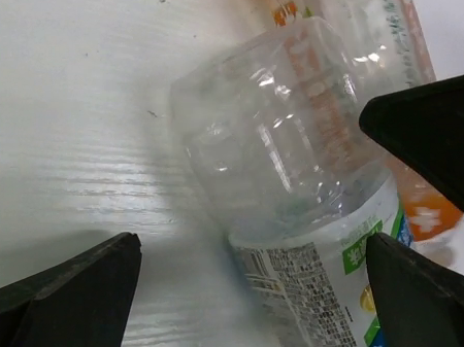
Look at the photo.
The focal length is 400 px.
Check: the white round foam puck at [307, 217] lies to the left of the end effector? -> There isn't a white round foam puck in this view.
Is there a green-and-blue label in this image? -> yes
